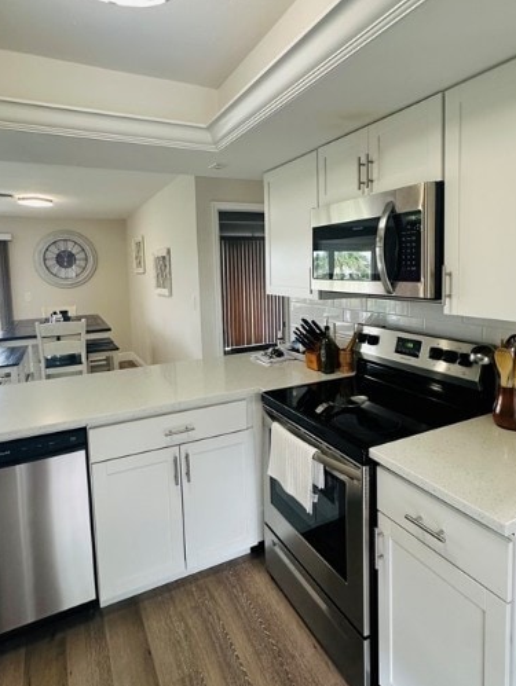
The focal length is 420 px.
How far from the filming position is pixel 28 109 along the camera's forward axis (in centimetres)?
173

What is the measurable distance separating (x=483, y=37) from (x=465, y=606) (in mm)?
1582

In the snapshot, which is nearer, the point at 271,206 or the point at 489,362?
the point at 489,362

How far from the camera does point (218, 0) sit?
4.53 feet

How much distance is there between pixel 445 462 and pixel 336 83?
1308 millimetres

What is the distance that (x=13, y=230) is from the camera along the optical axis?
22.6 feet

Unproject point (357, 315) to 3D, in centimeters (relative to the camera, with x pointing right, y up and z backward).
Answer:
(60, 18, -251)

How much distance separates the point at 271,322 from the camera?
4876 mm

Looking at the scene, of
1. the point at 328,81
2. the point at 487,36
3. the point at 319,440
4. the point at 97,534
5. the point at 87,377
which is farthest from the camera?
the point at 87,377

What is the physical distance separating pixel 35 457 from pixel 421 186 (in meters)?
1.85

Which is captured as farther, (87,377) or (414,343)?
(87,377)

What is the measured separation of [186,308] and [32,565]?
2835 mm

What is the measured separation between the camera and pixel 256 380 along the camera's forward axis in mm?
2310

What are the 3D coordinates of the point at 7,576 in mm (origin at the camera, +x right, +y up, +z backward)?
(-1004, -926, -1853)

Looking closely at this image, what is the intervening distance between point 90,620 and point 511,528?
6.18 feet

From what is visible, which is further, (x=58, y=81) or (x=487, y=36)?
(x=58, y=81)

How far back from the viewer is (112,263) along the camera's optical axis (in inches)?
296

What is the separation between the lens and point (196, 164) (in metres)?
2.45

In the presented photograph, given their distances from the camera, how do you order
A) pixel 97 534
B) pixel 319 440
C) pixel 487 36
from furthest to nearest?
pixel 97 534
pixel 319 440
pixel 487 36

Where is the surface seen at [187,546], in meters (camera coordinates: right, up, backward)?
(-0.33, -0.96, -2.16)

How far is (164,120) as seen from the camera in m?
1.96

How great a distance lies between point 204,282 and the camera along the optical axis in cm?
391

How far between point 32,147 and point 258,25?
124 cm
